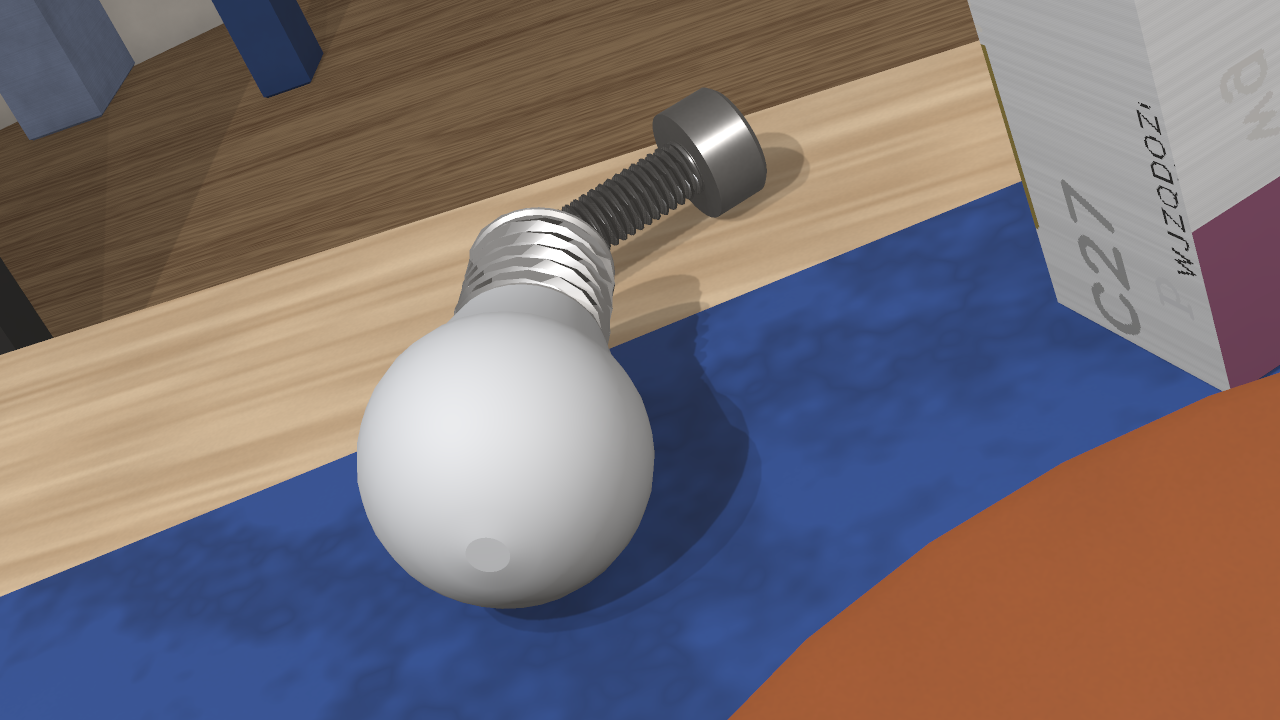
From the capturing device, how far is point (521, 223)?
0.304m

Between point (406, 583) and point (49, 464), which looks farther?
point (49, 464)

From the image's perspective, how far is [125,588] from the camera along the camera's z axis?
32.3 cm

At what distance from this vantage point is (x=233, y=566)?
31.6 cm

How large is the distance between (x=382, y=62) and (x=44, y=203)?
479mm

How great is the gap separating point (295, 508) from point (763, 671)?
0.111 meters

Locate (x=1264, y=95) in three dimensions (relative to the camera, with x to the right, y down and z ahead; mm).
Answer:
(81, -34, 237)

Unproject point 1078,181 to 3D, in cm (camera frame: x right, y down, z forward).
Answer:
(6.2, -2.5, 26.1)

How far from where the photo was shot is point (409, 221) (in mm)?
1910

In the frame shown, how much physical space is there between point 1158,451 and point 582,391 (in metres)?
0.079

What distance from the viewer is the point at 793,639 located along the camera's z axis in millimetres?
249

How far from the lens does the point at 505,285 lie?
287mm

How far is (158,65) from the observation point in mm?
2670

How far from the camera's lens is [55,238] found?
7.389 ft

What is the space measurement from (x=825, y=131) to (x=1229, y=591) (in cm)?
17.7

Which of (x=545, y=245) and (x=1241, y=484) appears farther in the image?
(x=545, y=245)

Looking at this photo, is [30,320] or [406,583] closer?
[406,583]

